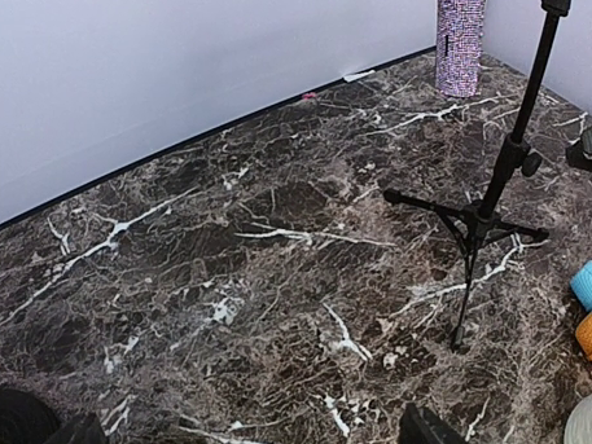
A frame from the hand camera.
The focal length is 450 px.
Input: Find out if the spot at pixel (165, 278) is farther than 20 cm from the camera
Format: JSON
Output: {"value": true}
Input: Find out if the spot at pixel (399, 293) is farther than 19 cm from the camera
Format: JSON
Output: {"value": true}
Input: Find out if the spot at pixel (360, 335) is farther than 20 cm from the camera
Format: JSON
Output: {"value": true}
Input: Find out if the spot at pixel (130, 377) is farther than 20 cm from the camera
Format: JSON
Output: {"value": true}
